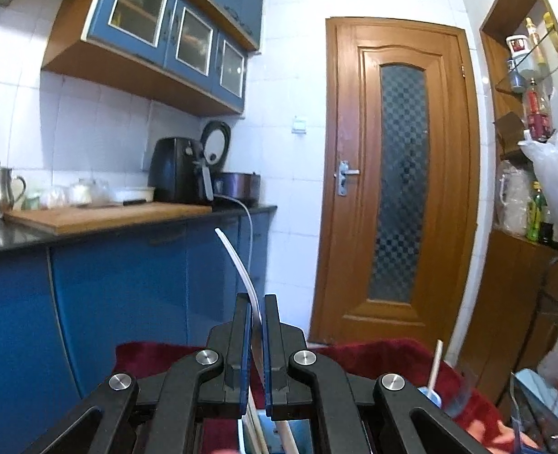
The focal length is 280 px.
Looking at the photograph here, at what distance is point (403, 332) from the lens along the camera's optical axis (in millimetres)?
1406

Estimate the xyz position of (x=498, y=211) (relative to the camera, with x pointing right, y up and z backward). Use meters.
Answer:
(1.053, 0.074, -1.044)

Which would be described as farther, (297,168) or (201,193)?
(297,168)

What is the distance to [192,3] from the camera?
92.2 cm

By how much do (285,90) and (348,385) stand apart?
164.1 centimetres

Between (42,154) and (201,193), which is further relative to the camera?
(201,193)

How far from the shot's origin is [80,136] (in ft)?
2.86

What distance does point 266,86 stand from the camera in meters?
1.51

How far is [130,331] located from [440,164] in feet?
4.99

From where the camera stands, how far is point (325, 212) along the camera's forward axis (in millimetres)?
1481

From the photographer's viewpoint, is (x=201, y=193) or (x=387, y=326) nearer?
(x=201, y=193)

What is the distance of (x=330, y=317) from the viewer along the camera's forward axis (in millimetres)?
1519

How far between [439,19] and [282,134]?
126.2cm

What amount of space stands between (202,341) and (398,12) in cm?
201.6

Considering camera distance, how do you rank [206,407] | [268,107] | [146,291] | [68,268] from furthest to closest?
1. [268,107]
2. [146,291]
3. [68,268]
4. [206,407]

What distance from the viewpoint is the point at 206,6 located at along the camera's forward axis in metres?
0.97

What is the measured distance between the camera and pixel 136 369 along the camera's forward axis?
362 millimetres

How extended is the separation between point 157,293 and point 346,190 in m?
1.05

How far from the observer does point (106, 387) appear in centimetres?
5.7

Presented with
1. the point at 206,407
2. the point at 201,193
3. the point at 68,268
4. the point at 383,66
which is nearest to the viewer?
the point at 206,407

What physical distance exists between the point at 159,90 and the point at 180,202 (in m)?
0.54

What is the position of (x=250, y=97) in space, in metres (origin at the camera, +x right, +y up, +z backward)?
(-0.159, 0.769, -1.550)

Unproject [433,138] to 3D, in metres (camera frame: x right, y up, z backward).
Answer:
(0.819, 0.461, -1.271)
